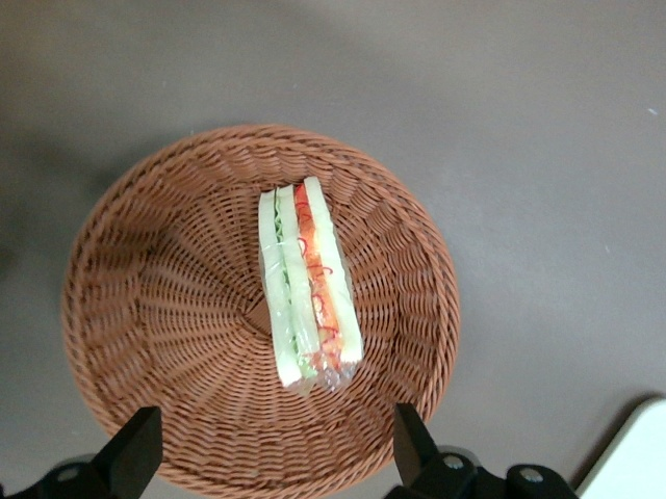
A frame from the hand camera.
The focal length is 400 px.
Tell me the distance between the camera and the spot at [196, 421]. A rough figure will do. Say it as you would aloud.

thirty-four centimetres

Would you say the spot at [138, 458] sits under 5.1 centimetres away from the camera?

no

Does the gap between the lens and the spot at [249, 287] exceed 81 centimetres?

no

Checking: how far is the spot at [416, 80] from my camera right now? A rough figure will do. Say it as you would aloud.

thirty-three centimetres

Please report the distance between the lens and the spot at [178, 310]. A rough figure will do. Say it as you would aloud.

thirty-three centimetres

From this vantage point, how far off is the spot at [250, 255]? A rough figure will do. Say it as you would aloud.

thirty-two centimetres

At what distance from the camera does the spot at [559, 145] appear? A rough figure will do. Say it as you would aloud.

thirty-four centimetres

